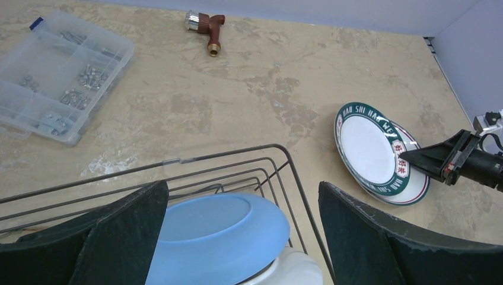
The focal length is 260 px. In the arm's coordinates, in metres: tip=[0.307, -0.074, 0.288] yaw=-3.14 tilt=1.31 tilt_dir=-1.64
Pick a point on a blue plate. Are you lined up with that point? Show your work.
Blue plate: at (224, 234)
Where the gripper would land if it went straight down: (210, 223)
Error right in the image ≈ 0.011 m
Error up in the image ≈ -0.014 m
Image right, in the arm's axes = (cos(yaw), sin(yaw)) = (cos(-3.14), sin(-3.14)) = (-1.000, -0.002)
Image up, in the arm's axes = (-sin(yaw), cos(yaw)) = (0.002, -1.000)
Move = error right * image right + error up * image up = 0.011 * (-1.000, -0.002) + (-0.014) * (0.002, -1.000) = (-0.011, 0.014) m
New position = tip + move = (0.307, -0.074) + (-0.011, 0.014) = (0.296, -0.060) m
Length of the move = sqrt((-0.011)^2 + 0.014^2) = 0.018 m
Lined up (within 0.02 m)? 0.018 < 0.02, so yes
